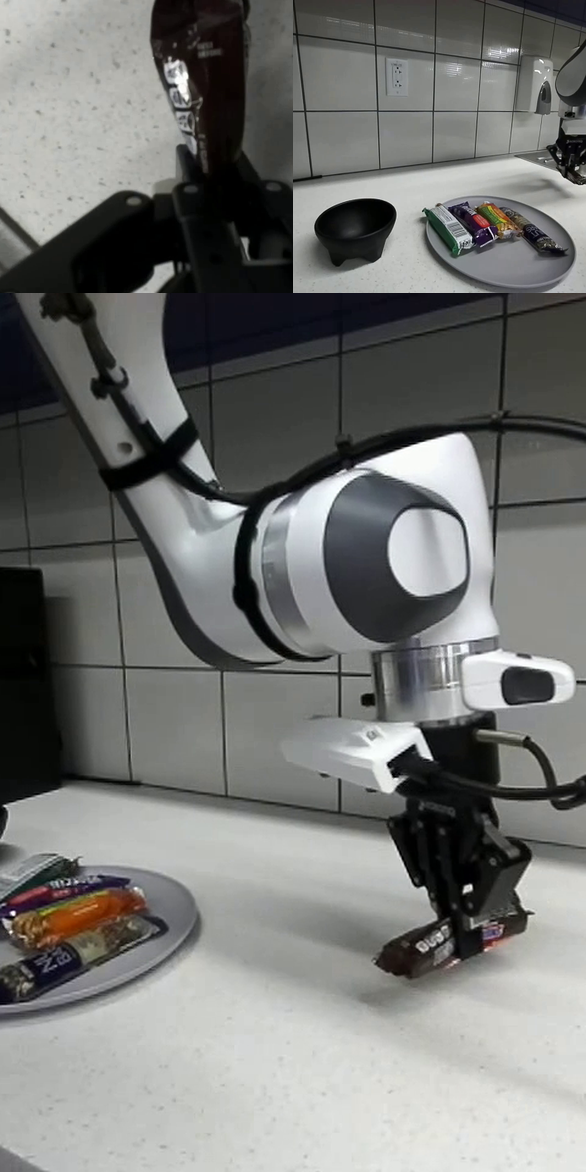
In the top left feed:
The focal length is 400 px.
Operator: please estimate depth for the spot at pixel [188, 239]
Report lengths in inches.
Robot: That's 3.8 inches.
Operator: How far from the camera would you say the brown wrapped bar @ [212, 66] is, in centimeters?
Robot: 12.6 centimeters or so.
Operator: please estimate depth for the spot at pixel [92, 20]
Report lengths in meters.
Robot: Approximately 0.181 meters.
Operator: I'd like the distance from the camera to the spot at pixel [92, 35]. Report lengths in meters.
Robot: The camera is 0.184 meters from the spot at pixel [92, 35].
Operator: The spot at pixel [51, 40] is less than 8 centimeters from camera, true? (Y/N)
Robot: N
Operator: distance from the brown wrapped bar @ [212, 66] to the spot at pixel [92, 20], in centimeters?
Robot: It comes to 7.8 centimeters.
